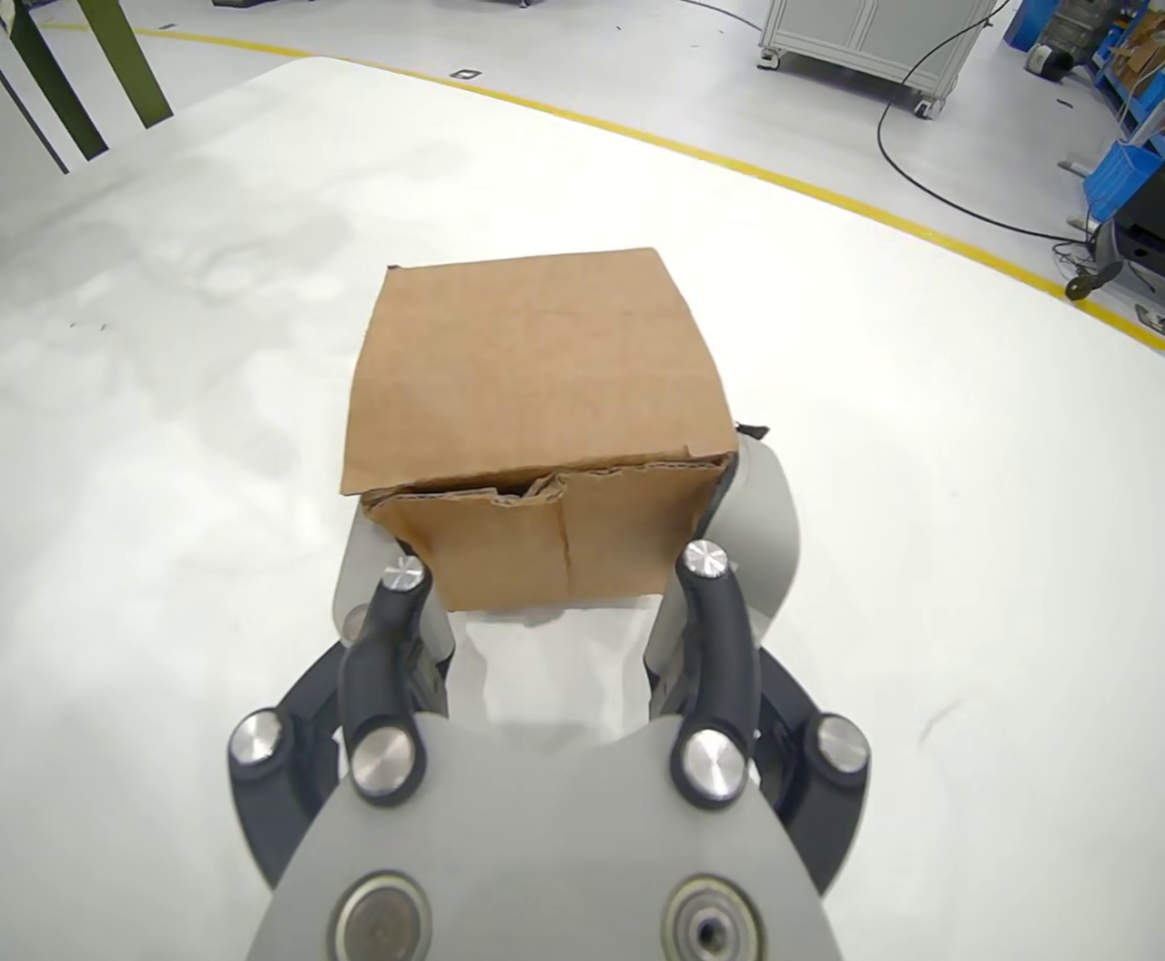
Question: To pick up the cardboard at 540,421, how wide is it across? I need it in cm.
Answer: roughly 8.4cm

